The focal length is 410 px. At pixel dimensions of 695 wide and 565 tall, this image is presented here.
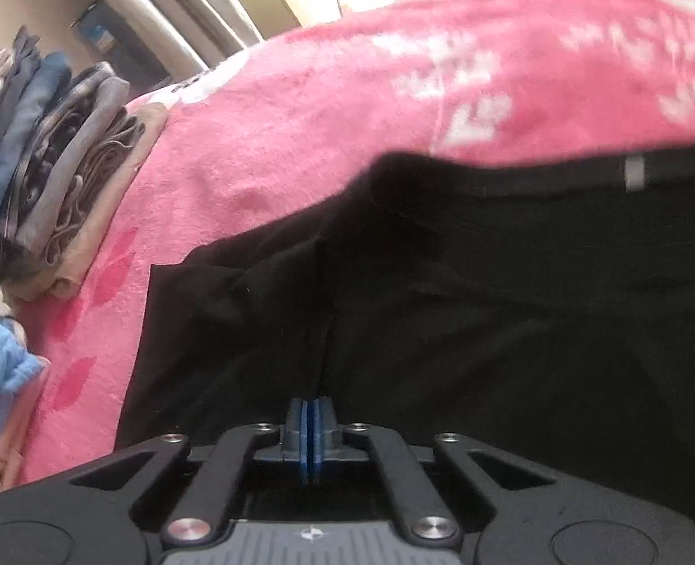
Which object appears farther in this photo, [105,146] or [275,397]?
[105,146]

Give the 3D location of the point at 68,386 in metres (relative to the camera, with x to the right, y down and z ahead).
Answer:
(-0.202, 0.074, 0.249)

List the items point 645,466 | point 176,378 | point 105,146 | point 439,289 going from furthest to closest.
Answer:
point 105,146 → point 176,378 → point 439,289 → point 645,466

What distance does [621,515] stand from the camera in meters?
0.054

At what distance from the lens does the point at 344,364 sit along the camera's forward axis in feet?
0.545

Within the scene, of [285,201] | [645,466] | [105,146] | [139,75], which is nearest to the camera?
[645,466]

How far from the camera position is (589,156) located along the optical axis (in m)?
0.168

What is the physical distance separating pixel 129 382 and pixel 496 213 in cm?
21.6

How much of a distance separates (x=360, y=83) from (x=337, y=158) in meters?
0.081

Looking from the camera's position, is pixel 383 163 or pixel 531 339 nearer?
pixel 531 339

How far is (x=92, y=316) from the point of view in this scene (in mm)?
282

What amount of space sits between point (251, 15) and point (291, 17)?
0.212 metres

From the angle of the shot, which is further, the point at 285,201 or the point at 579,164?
the point at 285,201

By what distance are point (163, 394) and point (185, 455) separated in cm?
13.5

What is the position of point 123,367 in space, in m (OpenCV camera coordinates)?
(-0.139, 0.052, 0.232)

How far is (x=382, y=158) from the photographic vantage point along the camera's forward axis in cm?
20.4

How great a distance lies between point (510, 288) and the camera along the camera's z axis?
15.2 cm

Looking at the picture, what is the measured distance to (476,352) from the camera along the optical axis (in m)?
0.145

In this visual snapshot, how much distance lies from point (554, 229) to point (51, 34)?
4.981 feet

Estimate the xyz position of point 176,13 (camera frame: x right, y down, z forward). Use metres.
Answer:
(-0.521, -0.870, 1.058)

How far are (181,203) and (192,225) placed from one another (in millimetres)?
38

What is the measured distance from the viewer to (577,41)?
213 mm

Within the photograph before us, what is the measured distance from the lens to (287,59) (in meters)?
0.361
